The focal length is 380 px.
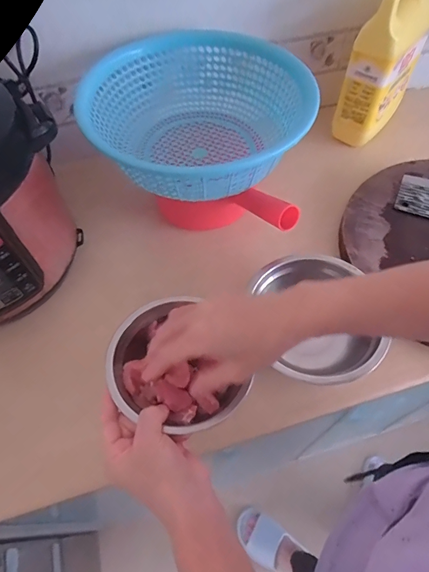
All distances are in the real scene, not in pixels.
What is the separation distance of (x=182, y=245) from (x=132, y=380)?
329 mm

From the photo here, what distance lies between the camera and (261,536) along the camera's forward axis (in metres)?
1.03

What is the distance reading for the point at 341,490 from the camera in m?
1.15

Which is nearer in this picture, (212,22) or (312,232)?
(312,232)

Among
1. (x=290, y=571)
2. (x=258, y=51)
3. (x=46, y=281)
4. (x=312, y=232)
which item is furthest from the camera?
(x=290, y=571)

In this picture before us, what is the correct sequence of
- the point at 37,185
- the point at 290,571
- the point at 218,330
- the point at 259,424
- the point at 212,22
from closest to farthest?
the point at 218,330 → the point at 37,185 → the point at 212,22 → the point at 290,571 → the point at 259,424

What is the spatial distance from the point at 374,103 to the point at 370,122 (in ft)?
0.14

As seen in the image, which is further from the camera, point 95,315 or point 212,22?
point 212,22

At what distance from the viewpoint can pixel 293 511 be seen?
3.805ft

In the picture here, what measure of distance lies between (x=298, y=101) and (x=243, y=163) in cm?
17.7

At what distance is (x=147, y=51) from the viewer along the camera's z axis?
58.7 cm

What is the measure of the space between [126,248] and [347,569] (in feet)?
1.69

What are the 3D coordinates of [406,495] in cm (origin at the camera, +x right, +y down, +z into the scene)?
(17.4, 19.0, 34.5)

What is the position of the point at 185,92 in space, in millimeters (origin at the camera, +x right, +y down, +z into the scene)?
(-50, -327, 643)

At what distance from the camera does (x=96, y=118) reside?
528 mm

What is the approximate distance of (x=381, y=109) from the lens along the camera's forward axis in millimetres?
694

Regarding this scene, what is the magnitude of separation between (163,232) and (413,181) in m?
0.44

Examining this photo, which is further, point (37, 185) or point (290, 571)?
point (290, 571)

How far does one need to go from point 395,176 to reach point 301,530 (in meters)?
1.05

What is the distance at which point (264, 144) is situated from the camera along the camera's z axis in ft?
1.99

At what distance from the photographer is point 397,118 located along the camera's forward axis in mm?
798

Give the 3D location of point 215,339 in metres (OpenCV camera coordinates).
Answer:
(0.001, 0.044, 0.313)

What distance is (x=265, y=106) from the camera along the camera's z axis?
1.995ft
